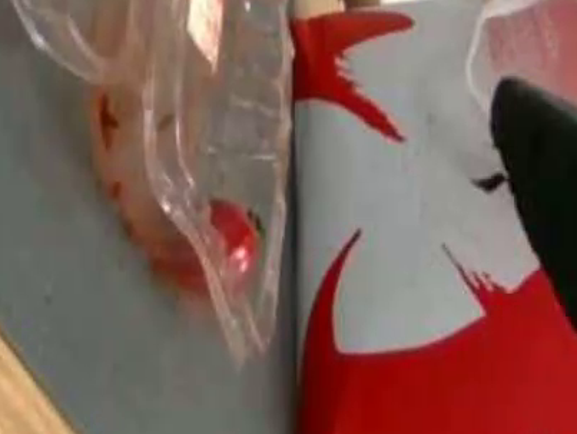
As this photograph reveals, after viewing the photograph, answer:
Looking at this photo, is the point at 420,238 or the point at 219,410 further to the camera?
the point at 420,238

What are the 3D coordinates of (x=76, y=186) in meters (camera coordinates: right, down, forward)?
(-0.051, -0.005, 0.164)

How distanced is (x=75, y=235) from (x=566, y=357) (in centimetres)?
25.6

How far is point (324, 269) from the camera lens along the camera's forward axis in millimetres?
414

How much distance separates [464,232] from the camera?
378 millimetres

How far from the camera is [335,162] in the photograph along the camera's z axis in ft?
1.432

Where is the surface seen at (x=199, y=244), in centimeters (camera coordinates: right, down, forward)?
(-2.4, 0.5, 18.2)

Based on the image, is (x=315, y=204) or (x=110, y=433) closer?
(x=110, y=433)

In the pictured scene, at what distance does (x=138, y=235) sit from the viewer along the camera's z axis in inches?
7.62

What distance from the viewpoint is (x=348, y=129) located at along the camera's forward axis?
1.441 feet

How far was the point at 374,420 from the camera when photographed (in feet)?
1.214

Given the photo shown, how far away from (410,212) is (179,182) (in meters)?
0.245

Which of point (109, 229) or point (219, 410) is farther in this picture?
point (219, 410)

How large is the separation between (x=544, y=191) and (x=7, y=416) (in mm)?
102

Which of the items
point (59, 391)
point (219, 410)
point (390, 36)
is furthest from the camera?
point (390, 36)

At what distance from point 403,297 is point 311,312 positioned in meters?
0.054

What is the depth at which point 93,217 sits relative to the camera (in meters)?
0.172

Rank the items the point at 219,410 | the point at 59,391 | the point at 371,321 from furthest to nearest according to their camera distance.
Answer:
the point at 371,321, the point at 219,410, the point at 59,391

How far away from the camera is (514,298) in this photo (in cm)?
35.9

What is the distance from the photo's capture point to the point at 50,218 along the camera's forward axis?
15.0 centimetres

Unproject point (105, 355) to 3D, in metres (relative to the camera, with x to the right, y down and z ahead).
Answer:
(-0.046, 0.026, 0.171)

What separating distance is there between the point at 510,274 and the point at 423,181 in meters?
0.061

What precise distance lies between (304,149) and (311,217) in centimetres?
3.9
